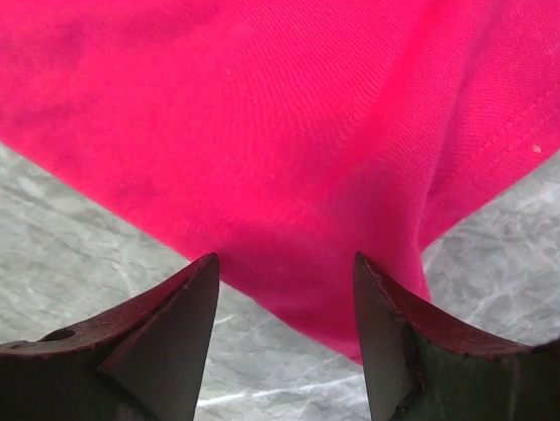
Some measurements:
Work out how far point (324,113) is from the crimson-pink t-shirt located at (270,125). Report lengths in mm. A rough figure will do. Tell me briefly.
Roughly 20 millimeters.
Let me know the depth of the crimson-pink t-shirt located at (270,125). Report lengths in mm. A rough figure will do. Answer in a sentence.
It's about 141 millimeters away.
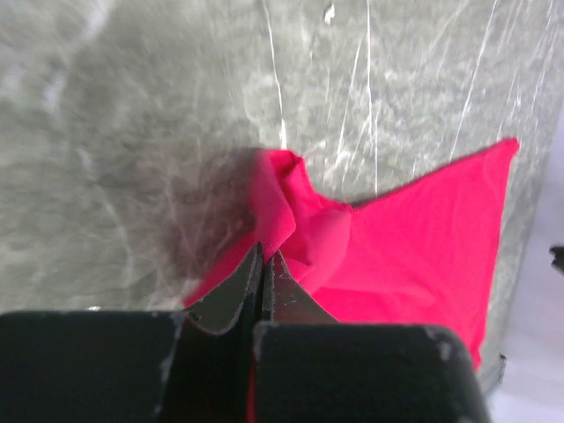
Work out how far point (306,104) is from the crimson cloth located at (397,238). Report lengths in mm. A rough figure will do. Tell me briefly.
Roughly 191 millimeters.
Let me know the depth of point (481,217). Report lengths in mm. A rough figure will do. Answer in a sentence.
It's about 507 millimeters away.
